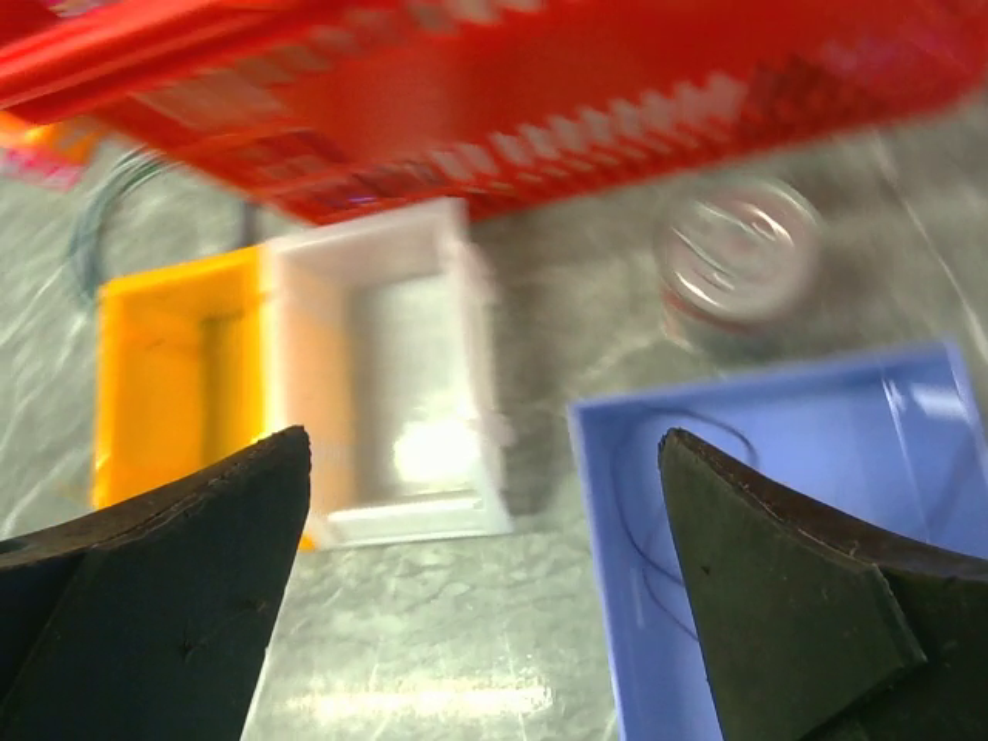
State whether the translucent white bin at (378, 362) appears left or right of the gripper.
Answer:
With the gripper as reference, the translucent white bin at (378, 362) sits to the left.
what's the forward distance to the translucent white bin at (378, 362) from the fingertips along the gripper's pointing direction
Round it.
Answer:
The forward offset of the translucent white bin at (378, 362) from the gripper's fingertips along the gripper's pointing direction is 0.18 metres.
